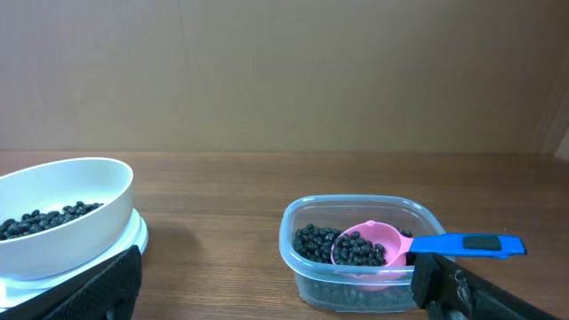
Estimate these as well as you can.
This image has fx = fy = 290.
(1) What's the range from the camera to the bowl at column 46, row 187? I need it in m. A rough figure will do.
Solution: 0.36 meters
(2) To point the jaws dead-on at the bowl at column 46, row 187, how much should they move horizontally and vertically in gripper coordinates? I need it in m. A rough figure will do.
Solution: left by 0.30 meters, then down by 0.11 meters
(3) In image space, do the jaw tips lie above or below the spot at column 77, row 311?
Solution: above
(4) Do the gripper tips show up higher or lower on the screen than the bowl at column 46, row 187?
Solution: lower
